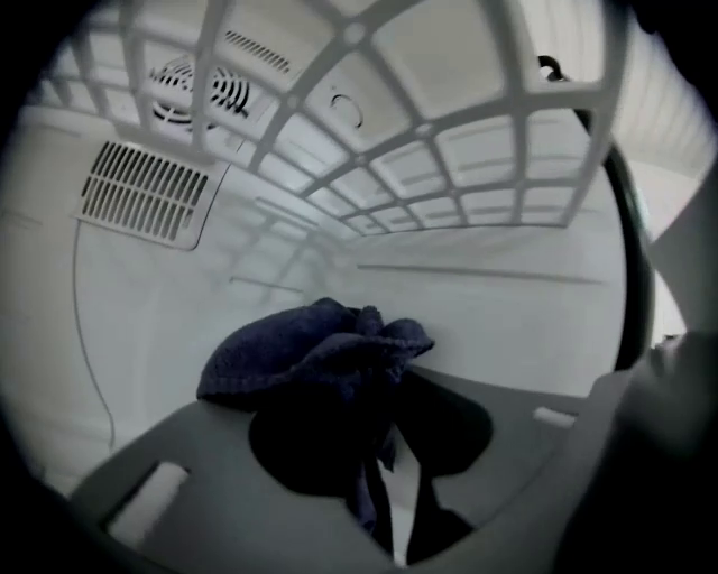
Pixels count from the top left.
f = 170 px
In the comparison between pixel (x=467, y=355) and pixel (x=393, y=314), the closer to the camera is pixel (x=467, y=355).
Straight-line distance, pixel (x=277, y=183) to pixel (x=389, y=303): 0.10 meters.
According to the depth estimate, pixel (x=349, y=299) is 0.13 meters from the camera.
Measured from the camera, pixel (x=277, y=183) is 0.08 meters away.
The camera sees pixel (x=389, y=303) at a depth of 0.10 meters.
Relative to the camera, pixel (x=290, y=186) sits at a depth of 0.09 meters.
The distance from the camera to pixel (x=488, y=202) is 0.08 meters.
